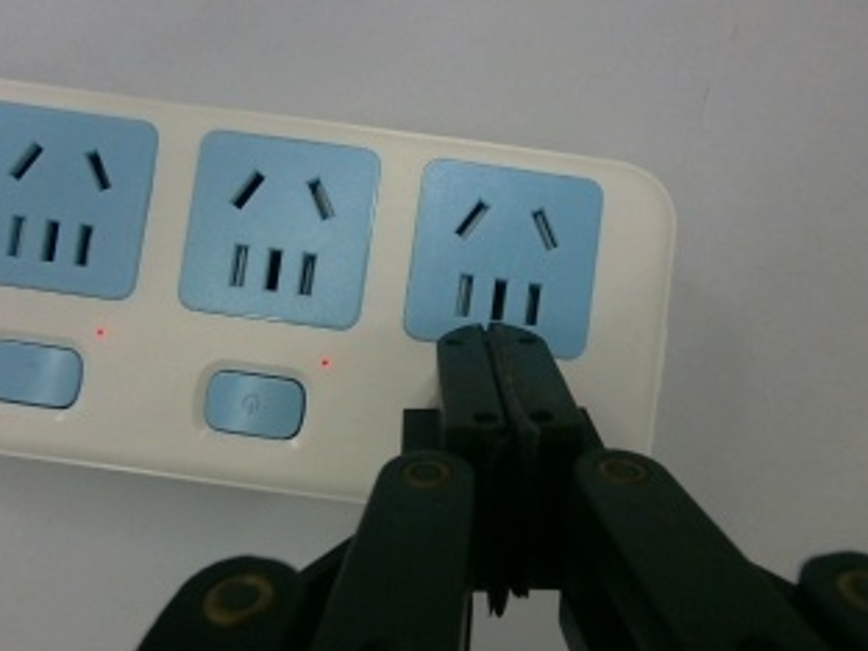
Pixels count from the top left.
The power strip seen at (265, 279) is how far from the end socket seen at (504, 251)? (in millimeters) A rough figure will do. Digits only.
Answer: 45
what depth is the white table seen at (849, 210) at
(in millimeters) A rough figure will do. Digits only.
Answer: 144
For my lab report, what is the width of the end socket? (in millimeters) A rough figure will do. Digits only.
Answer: 34
